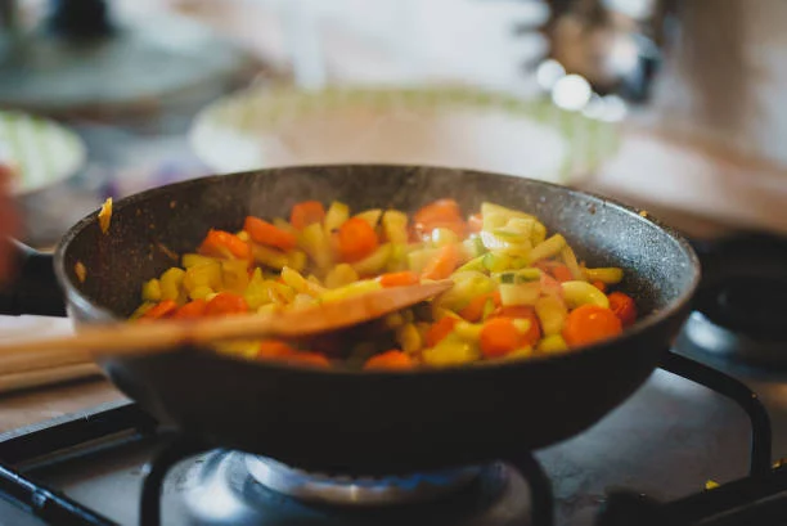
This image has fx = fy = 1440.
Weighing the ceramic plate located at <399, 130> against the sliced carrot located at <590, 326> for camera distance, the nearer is the sliced carrot.
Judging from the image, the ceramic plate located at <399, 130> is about 30.6 cm long.
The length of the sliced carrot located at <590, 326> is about 2.4 cm.
